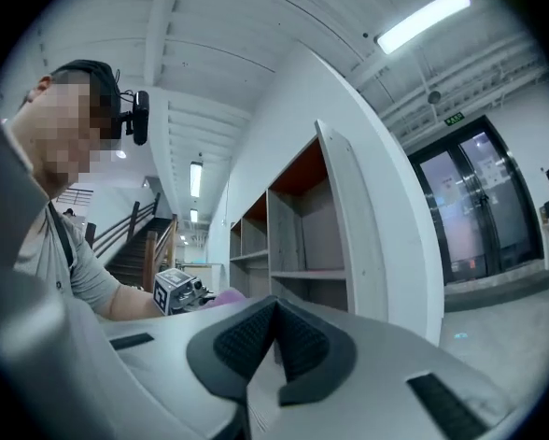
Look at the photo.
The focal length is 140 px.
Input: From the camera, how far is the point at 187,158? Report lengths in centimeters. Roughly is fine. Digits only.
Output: 241
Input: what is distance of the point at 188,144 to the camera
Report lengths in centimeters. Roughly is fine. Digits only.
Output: 211
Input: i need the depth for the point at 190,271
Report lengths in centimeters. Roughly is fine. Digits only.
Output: 148
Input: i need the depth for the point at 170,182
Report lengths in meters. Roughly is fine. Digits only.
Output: 2.96
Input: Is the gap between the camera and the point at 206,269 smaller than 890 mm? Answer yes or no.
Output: No
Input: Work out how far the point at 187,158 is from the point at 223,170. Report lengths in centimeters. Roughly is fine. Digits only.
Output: 79
